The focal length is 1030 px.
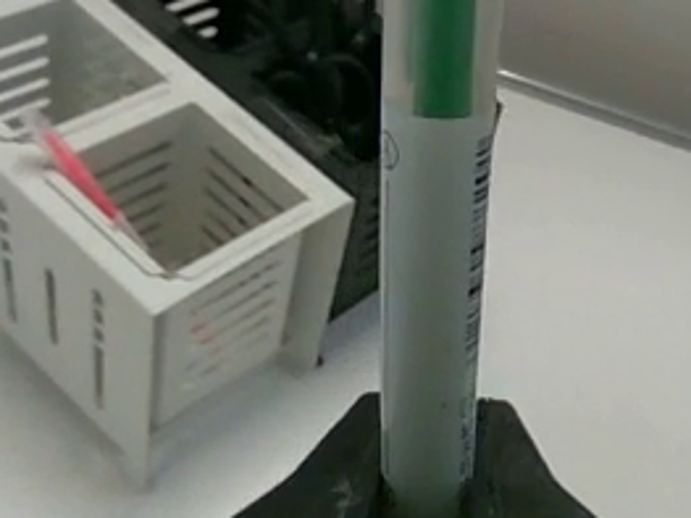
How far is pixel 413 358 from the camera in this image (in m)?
0.101

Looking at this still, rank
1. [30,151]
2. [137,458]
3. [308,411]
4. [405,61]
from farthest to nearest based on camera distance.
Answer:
[308,411]
[137,458]
[30,151]
[405,61]

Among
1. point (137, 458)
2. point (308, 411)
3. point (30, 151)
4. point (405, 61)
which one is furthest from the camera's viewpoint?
point (308, 411)

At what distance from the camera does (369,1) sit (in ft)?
1.706

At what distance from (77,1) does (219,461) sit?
226mm

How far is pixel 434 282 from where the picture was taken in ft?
0.314

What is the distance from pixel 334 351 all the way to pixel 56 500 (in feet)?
0.520

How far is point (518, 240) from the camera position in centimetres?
63.1

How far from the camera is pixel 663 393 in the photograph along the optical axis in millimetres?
564

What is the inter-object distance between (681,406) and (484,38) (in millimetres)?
516

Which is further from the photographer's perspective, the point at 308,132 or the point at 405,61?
the point at 308,132

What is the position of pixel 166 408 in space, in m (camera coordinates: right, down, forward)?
(-0.075, 0.064, 0.450)

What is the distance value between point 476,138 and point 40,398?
0.447 m

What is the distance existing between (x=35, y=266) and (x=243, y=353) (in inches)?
3.85

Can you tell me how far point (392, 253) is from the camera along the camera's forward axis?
96mm

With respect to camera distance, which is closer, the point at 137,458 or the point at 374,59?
the point at 137,458

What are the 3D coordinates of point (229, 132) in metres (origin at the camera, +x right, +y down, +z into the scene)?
(-0.049, -0.055, 0.461)

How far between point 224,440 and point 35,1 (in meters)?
0.222

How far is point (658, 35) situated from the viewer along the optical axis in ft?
2.476

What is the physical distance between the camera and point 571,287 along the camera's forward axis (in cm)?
60.9

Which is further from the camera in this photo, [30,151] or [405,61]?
[30,151]

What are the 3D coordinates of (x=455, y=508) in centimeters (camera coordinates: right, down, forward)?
(1.2, 2.8, 11.3)

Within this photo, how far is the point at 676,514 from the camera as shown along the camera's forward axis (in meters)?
0.510
